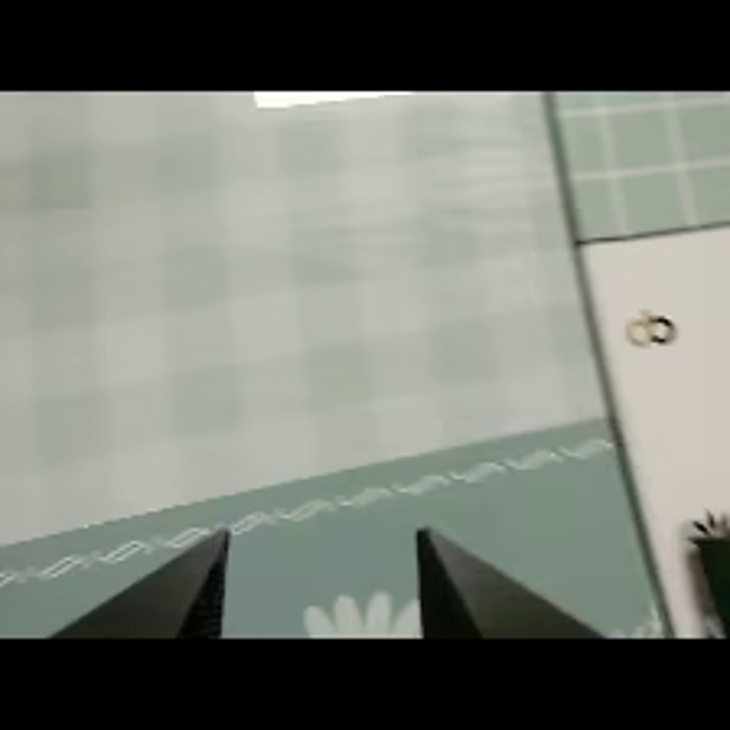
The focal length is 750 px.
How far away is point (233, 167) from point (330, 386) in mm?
163

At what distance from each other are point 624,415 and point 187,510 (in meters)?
0.285

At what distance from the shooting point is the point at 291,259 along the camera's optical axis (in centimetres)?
49.2

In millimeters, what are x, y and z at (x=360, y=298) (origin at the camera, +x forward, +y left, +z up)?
(490, -28, 71)

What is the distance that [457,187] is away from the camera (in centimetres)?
51.3

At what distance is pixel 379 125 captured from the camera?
518mm

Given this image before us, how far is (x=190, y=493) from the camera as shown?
0.451 m

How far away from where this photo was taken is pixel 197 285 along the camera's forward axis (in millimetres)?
482

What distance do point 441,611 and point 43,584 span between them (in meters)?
0.325

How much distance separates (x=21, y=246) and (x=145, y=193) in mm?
85

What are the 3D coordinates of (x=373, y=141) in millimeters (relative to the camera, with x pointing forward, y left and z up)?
(514, -39, 182)

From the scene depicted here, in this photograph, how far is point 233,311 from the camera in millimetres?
480

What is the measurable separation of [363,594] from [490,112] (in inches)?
13.52

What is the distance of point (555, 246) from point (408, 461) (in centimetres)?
18.3

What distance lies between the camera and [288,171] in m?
0.504

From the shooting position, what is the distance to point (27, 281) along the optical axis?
0.472 metres

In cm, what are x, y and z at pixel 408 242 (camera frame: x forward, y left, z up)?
(50.2, -6.2, 11.0)

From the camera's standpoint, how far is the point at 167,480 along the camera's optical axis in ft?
1.482
